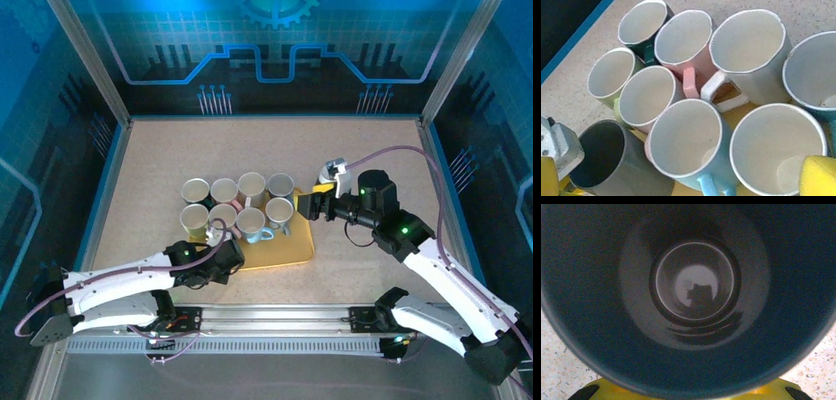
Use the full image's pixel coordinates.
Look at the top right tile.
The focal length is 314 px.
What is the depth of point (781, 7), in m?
0.485
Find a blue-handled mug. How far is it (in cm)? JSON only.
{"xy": [692, 154], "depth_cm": 37.0}
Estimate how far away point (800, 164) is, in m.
0.327
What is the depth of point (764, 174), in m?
0.310
